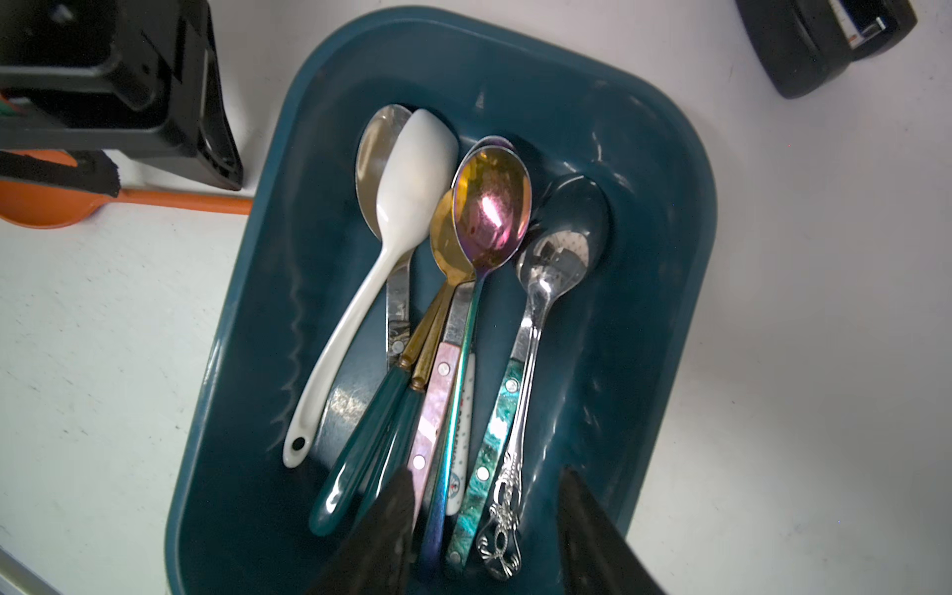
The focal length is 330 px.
TCP correction for the iridescent spoon @ x=493, y=207 ... Right 0.7 cm, then up 5.2 cm.
Fingers up or down in cam image for the white spoon @ x=407, y=186 ... Up.
required lateral move for the white spoon @ x=407, y=186 ... Left.
jaw tips to the iridescent spoon @ x=493, y=207 forward along the gripper's pointing direction ... 9.8 cm.
the white spoon @ x=407, y=186 distance along gripper axis ... 10.1 cm.
